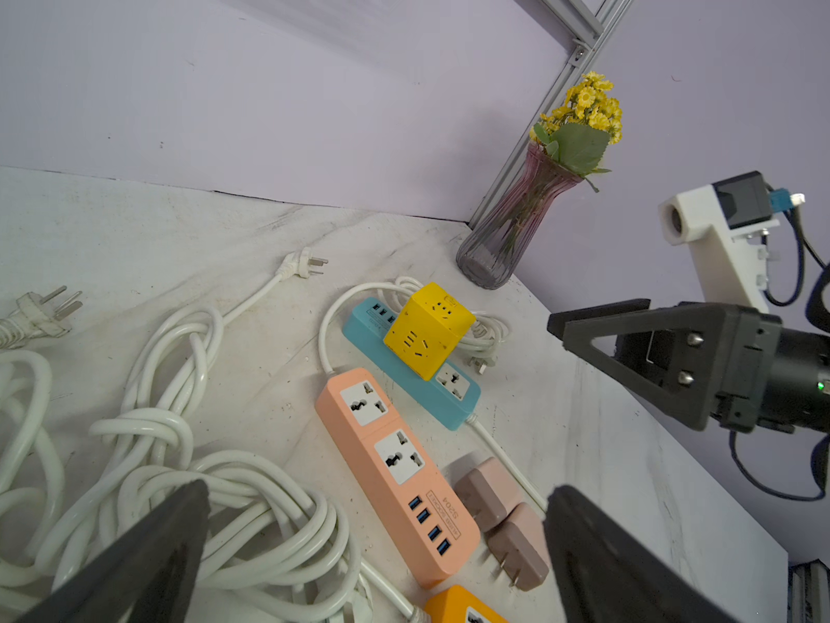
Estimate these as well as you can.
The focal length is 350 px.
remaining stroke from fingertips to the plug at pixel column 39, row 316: 14.4 cm
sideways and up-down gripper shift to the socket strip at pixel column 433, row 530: 3.6 cm right, 15.9 cm down
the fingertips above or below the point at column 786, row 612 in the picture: above
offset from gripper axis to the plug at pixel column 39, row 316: 23.1 cm left, 2.3 cm down
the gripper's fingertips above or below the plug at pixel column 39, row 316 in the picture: below
